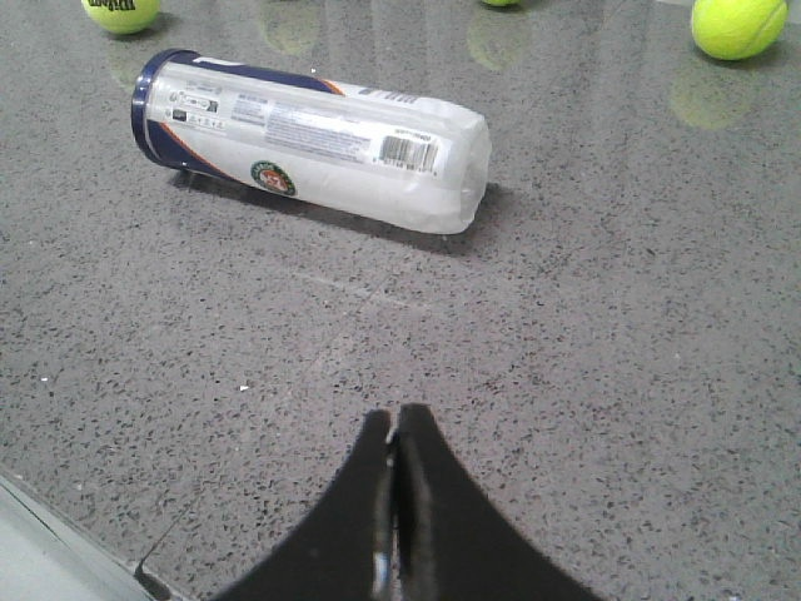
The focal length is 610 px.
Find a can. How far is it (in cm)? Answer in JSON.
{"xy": [393, 157], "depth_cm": 33.0}
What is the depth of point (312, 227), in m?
0.381
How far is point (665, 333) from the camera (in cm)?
31.0
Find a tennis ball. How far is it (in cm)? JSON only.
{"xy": [732, 30], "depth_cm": 47.3}
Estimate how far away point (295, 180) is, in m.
0.363
